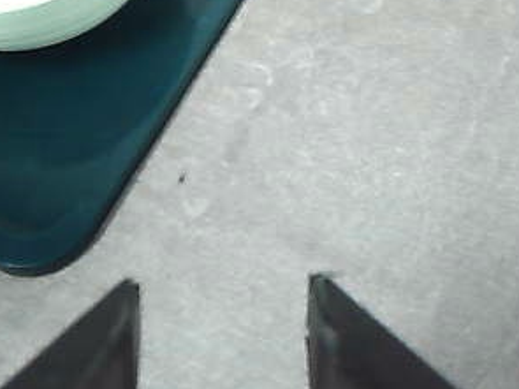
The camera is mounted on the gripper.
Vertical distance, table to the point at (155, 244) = 0.000 meters
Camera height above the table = 0.276 meters
